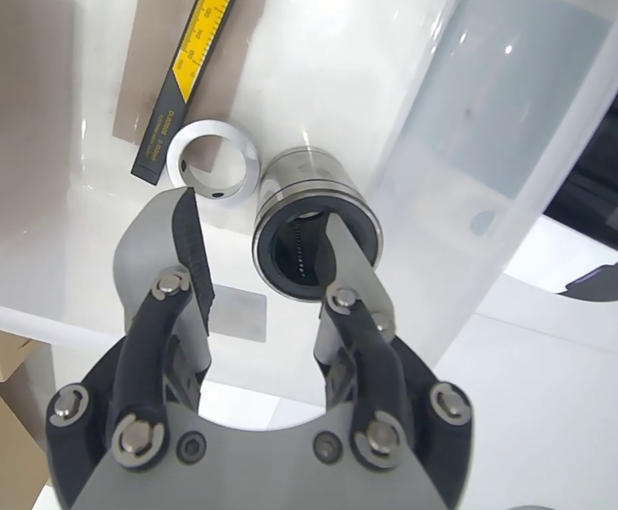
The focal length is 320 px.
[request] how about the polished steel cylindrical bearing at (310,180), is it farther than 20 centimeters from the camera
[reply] no
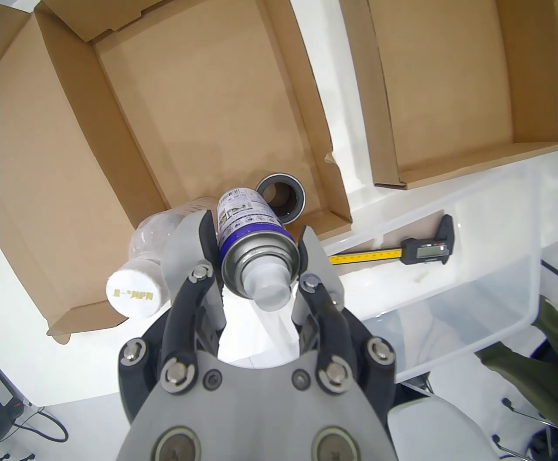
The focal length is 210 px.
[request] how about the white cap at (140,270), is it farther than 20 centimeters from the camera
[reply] no
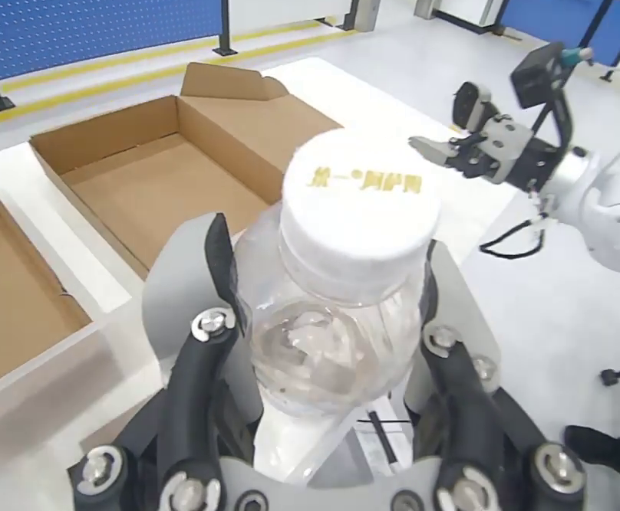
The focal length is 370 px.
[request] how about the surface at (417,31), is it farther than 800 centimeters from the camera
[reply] no
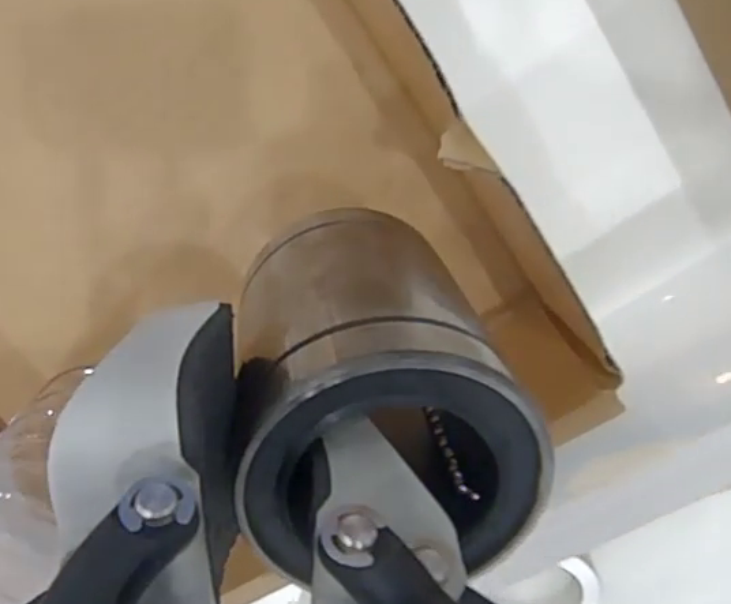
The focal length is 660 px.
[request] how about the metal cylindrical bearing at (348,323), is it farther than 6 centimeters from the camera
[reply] yes
